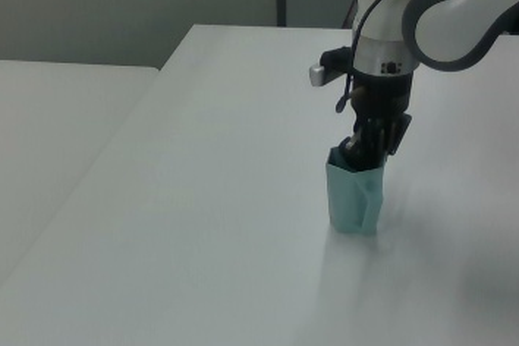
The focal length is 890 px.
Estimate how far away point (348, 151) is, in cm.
119.4
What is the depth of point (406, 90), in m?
1.143
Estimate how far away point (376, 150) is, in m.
1.202
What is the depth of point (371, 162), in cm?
121.7
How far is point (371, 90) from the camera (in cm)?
114.0
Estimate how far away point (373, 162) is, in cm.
121.5
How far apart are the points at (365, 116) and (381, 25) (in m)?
0.127
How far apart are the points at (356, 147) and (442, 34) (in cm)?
23.0
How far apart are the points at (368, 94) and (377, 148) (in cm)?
8.5
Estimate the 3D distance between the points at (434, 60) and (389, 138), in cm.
22.7
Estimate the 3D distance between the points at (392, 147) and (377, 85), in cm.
13.1
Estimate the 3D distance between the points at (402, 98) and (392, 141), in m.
0.083
